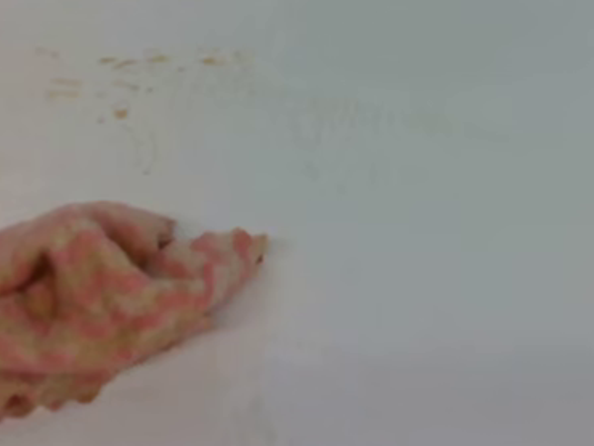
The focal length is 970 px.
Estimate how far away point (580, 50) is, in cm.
50.9
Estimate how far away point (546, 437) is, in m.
0.315
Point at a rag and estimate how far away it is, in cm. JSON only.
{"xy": [89, 292], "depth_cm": 33.1}
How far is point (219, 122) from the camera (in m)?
0.462
